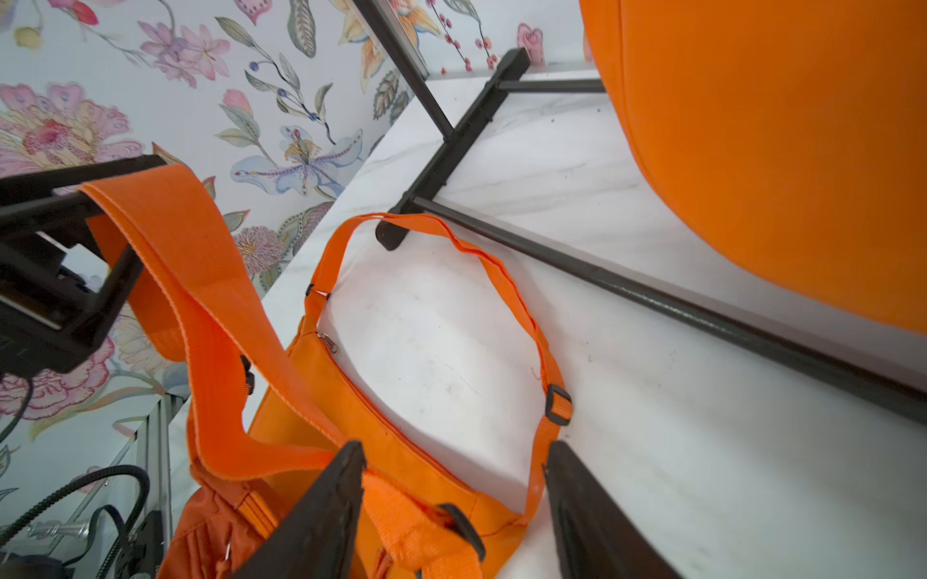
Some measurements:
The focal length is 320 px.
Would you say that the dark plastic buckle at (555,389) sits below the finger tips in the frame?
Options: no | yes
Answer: no
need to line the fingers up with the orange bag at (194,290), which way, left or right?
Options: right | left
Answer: left
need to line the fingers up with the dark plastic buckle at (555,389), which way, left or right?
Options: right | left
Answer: right
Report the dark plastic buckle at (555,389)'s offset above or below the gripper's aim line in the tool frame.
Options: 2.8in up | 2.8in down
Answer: 2.8in down
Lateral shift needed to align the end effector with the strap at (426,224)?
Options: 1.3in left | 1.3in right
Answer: 1.3in left
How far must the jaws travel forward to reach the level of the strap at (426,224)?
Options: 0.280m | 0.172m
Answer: 0.280m
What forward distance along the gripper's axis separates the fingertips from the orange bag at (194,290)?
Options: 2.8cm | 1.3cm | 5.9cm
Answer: 5.9cm
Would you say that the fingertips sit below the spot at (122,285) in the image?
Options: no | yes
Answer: yes
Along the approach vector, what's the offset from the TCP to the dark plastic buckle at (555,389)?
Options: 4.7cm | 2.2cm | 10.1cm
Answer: 10.1cm
